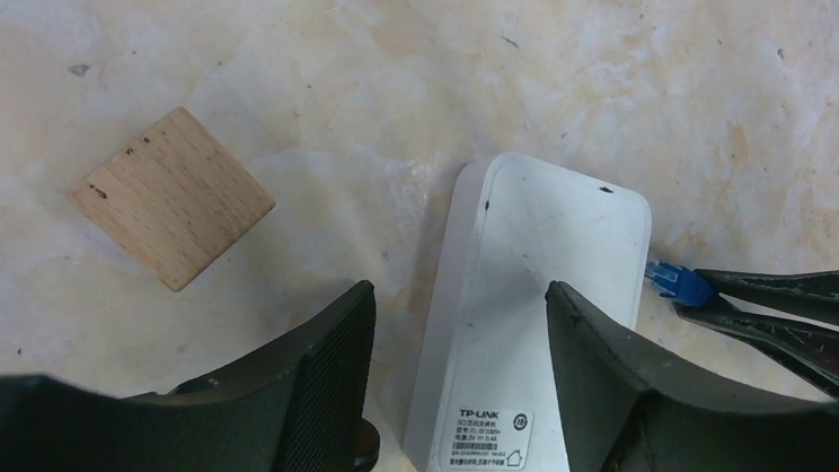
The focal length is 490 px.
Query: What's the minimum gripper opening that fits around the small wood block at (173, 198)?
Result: The small wood block at (173, 198): about 1.1 in.
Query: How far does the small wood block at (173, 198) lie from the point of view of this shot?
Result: It's 4.1 in away.
